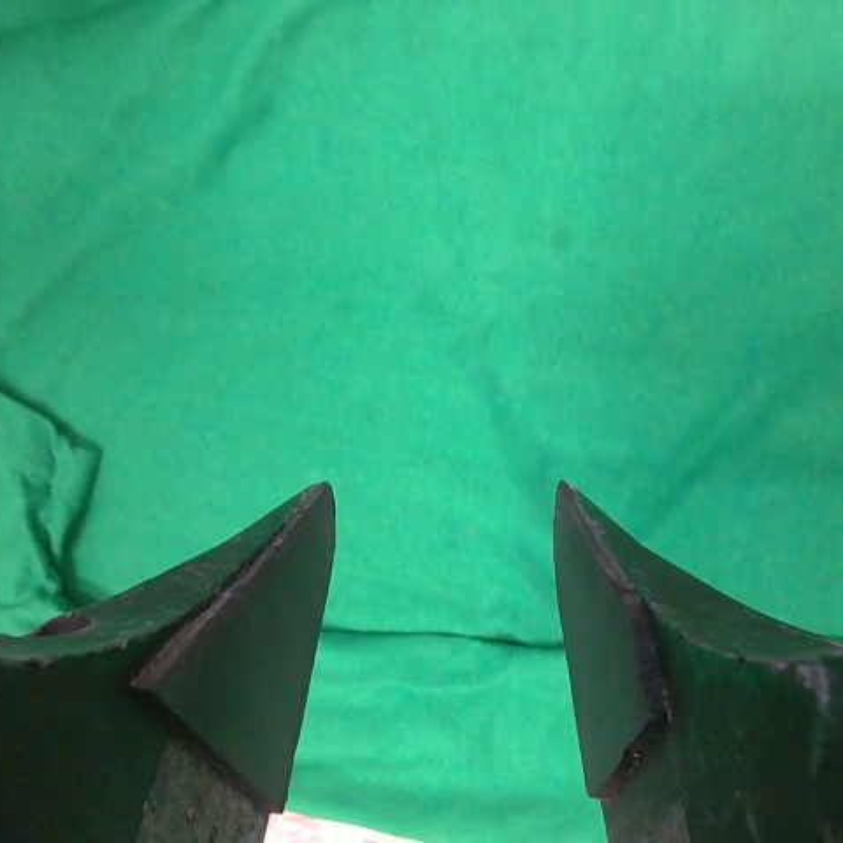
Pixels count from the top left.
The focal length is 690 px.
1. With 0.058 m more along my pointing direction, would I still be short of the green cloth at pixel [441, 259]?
yes
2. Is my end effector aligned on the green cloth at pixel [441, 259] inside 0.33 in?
no
